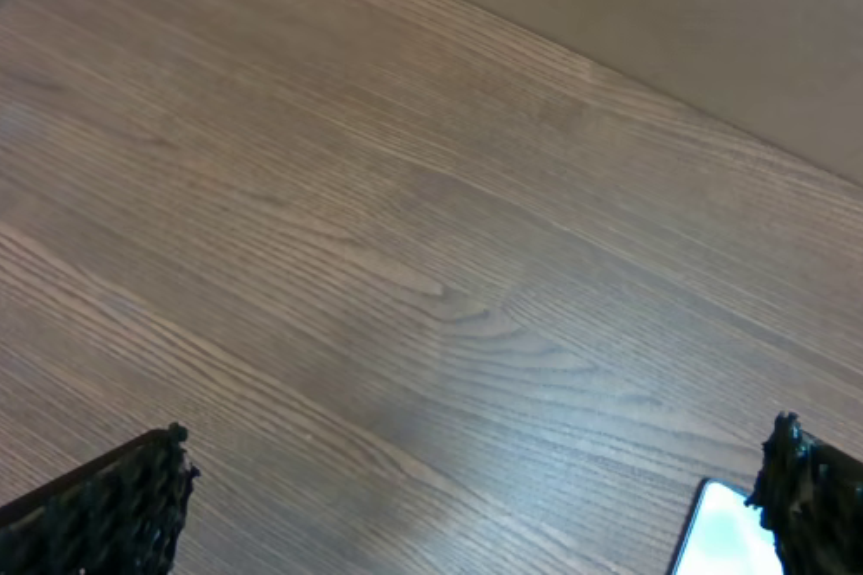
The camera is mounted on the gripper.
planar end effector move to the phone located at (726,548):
right by 190 millimeters, down by 279 millimeters
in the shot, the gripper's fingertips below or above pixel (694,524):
above
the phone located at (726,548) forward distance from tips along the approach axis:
194 millimeters
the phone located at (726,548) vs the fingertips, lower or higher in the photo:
lower
